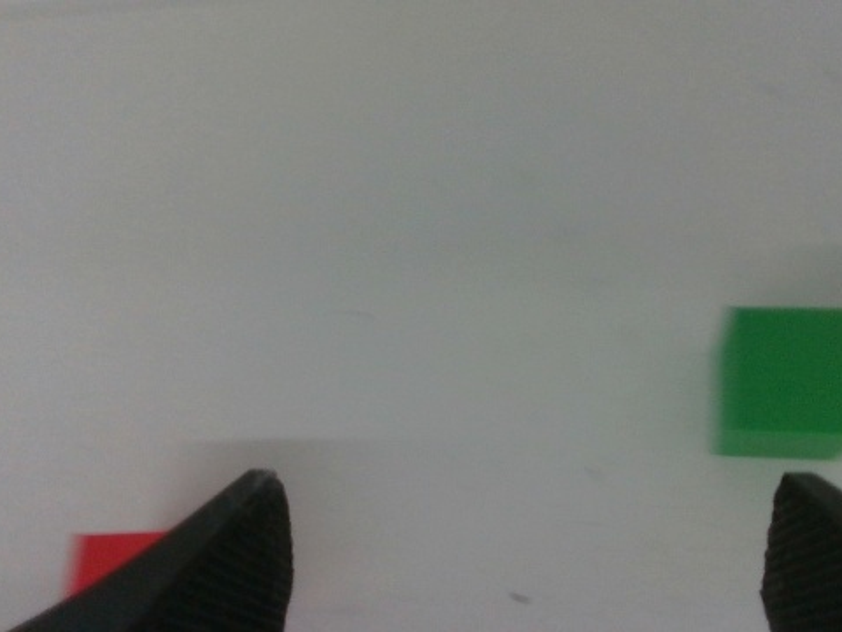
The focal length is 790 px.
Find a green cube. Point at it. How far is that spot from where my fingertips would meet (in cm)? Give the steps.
Where the fingertips would meet: at (530, 525), depth ≈ 11.9 cm
Green cube: at (792, 353), depth ≈ 30.5 cm
Forward = object depth - fingertip depth = 30.5 - 11.9 = 18.6 cm
Right of the fingertips ≈ 11.0 cm
Down from the fingertips ≈ -1.6 cm
Straight-line distance = √(forward² + right² + down²) = √(18.6² + 11.0² + (-1.6)²) = 21.7 cm
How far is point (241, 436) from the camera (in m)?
0.375
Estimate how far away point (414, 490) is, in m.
0.356
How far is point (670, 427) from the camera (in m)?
0.351
